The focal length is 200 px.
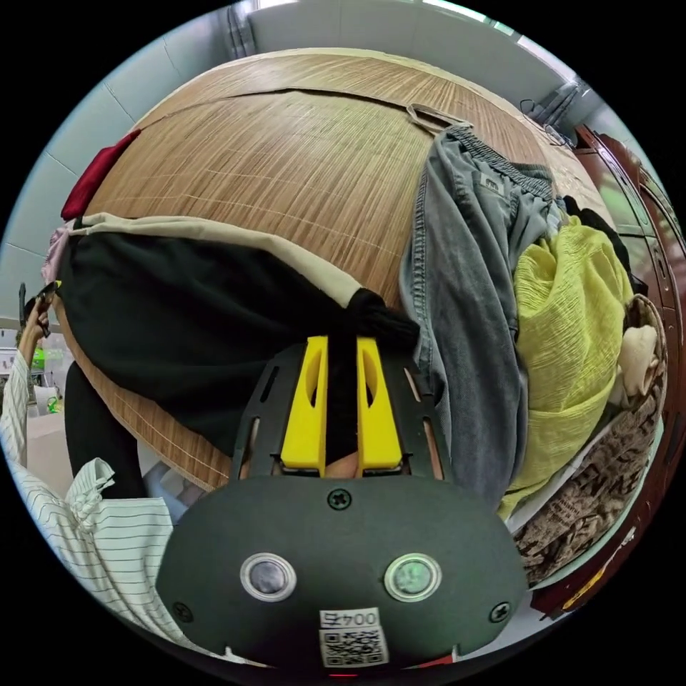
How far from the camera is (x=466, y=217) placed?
142mm

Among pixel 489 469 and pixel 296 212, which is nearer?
pixel 489 469

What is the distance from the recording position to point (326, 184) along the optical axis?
0.218 metres

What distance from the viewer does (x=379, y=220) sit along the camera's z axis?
0.724 feet

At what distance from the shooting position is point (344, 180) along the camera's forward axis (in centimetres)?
22.0

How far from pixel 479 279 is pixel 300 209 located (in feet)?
0.727

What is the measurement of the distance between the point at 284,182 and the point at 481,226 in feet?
0.835

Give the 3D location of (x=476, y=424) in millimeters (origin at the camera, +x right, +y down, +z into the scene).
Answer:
(115, 66, 141)

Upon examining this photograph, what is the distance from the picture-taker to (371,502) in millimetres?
43

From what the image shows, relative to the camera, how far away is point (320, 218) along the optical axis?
8.57 inches

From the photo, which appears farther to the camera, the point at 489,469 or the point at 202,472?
the point at 202,472

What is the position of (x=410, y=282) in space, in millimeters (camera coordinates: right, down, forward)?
(69, -67, 192)

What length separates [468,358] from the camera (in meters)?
0.147

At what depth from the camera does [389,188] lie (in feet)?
0.728

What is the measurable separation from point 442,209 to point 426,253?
52 mm

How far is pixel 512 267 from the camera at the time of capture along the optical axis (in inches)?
5.27

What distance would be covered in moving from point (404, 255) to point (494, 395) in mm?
170

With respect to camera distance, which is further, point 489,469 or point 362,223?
point 362,223

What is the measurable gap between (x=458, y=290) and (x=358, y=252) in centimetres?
12.5

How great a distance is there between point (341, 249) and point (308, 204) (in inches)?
3.17

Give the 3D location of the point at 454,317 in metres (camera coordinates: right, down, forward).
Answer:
(0.094, -0.025, 0.154)
